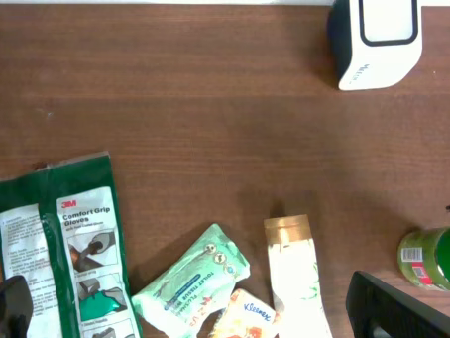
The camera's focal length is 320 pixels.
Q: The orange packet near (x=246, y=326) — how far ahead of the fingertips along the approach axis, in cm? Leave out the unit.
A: 16
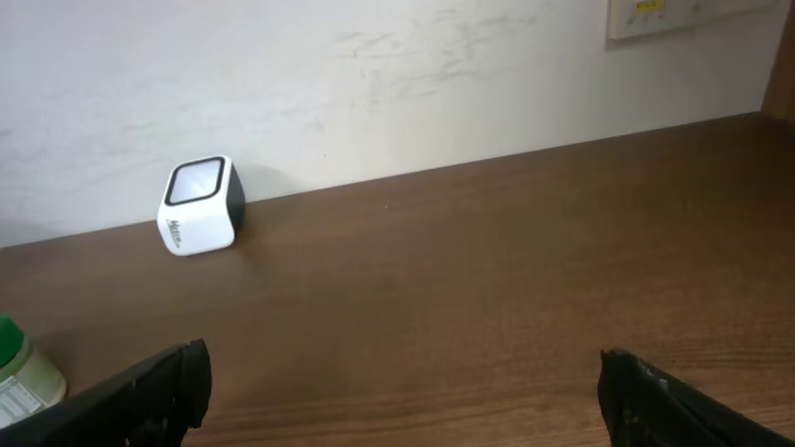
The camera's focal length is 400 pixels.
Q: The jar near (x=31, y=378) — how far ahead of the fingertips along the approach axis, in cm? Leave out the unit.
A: 16
